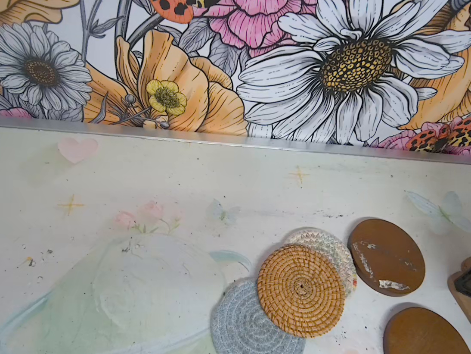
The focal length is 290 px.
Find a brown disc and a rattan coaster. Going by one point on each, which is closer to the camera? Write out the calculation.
Brown disc: pixel (385, 257), depth ≈ 40.5 cm
Rattan coaster: pixel (301, 289), depth ≈ 35.6 cm
Compare the depths: 35.6 < 40.5
Closer to the camera: rattan coaster
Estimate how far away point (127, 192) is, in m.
0.397
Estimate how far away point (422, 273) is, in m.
0.402
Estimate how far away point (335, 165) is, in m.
0.503
